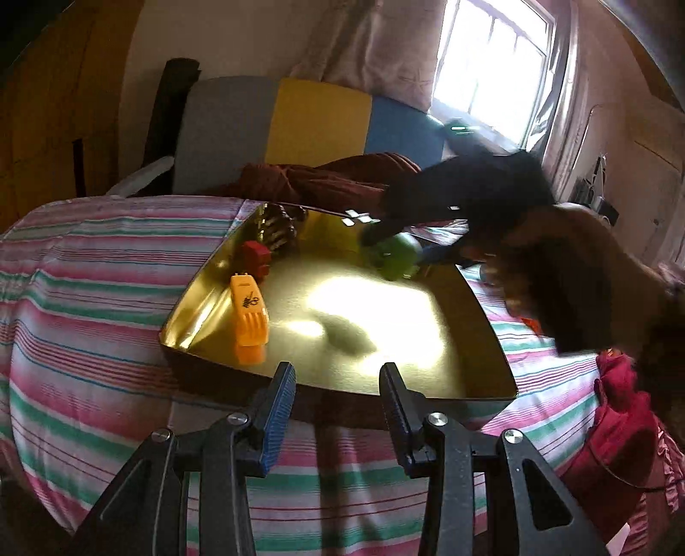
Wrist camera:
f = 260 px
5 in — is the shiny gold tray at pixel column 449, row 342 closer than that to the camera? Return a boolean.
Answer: False
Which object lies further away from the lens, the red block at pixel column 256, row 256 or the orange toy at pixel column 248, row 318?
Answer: The red block
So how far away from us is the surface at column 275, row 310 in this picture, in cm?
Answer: About 26.0 cm
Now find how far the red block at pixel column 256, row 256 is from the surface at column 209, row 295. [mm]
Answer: About 66 mm
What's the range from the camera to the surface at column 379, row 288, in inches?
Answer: About 13.3 in
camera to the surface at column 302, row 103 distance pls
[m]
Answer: About 0.795 m
